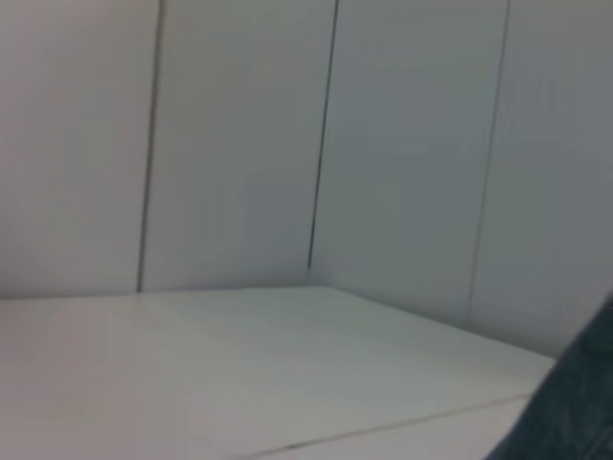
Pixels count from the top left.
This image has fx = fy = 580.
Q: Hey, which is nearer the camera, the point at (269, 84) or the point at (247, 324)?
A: the point at (247, 324)
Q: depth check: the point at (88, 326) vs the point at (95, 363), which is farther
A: the point at (88, 326)
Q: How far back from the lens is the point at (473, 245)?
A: 95.2 cm
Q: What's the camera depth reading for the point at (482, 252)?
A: 94.0 cm
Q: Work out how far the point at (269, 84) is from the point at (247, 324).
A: 51.0 cm
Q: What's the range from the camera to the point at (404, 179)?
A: 107.2 cm
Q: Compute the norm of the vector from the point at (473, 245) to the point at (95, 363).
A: 61.4 cm
